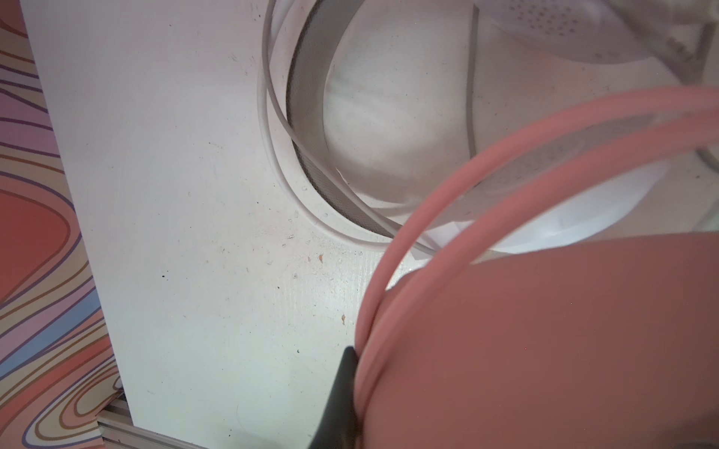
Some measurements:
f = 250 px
- Find out if the pink headband at (398, 252) is farther than 16 cm from the camera
= no
- In terms of distance from the camera, does the surface at (192, 283) exceed the surface at (176, 45)?
= yes
- The surface at (275, 282) is less than 10 cm from camera, true?
= no
- How far away does the surface at (365, 161) sit from the point where this was shot (centimeters)?
= 21.1
- How far is the surface at (128, 63) from me, looking through this camera (centimeters)?
= 23.4
